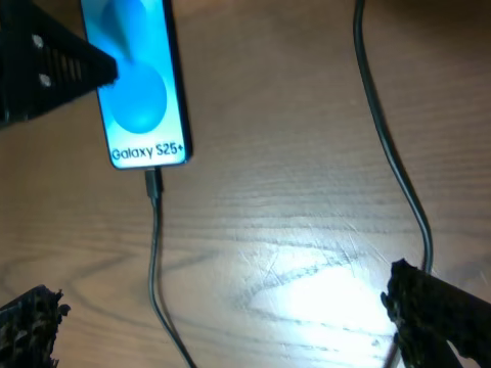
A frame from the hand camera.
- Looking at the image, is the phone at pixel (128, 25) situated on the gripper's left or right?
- Left.
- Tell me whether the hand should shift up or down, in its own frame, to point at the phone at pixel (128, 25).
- Up.
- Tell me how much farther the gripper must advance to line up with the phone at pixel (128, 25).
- Around 197 millimetres.
